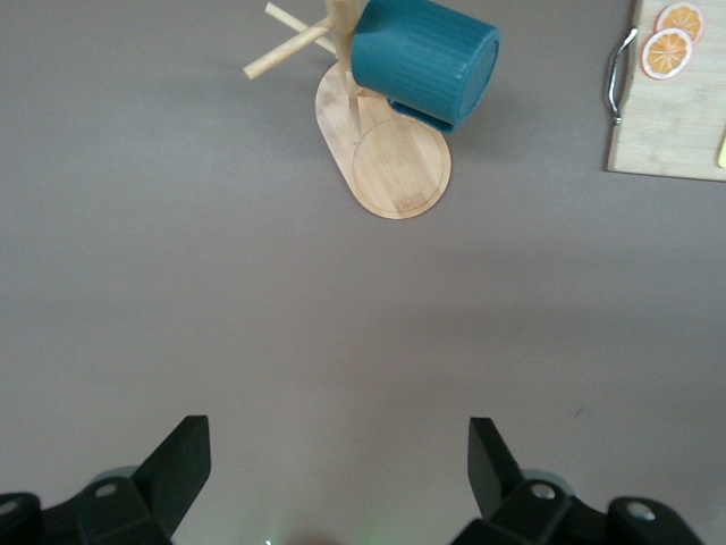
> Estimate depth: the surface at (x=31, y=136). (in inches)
22.7 inches
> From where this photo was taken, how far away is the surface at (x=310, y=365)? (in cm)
63.6 centimeters
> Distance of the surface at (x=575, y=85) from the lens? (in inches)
22.4 inches
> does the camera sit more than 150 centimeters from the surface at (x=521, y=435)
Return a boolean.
false
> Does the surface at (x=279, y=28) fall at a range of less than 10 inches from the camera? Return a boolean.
false
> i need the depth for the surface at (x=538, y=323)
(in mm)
626 millimeters
